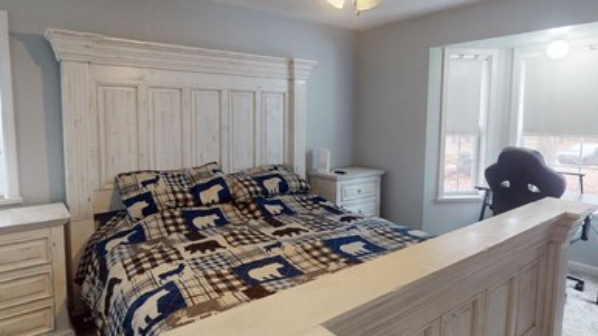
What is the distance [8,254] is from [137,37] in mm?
1640

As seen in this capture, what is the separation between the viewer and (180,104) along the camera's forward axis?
275 centimetres

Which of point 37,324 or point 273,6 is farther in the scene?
point 273,6

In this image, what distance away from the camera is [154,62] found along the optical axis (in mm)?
2576

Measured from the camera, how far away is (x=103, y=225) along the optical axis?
8.05 ft

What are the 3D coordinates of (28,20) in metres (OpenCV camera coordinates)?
(-1.74, -0.95, 2.15)

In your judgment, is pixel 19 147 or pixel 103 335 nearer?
pixel 103 335

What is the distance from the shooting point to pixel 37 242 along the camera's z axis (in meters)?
1.98

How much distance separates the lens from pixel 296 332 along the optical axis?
78 cm

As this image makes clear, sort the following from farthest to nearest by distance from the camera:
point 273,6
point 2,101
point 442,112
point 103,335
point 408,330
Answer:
point 442,112 → point 273,6 → point 2,101 → point 103,335 → point 408,330

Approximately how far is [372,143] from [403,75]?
0.79 m

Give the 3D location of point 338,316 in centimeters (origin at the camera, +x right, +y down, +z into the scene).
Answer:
(9, 34, 87)

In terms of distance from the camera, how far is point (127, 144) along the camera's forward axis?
2.54 metres

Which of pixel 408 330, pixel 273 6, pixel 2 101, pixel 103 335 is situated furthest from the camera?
pixel 273 6

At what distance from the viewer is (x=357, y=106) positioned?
13.5ft

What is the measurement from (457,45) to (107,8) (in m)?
2.99

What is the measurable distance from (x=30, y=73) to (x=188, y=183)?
4.06 feet

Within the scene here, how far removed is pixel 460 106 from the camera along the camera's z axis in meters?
3.74

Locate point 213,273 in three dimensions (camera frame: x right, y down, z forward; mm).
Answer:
(-399, 474, 1659)

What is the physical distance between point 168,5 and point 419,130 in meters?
2.54

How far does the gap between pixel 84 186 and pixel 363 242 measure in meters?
1.84

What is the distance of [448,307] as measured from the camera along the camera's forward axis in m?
1.37

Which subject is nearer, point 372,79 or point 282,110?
point 282,110
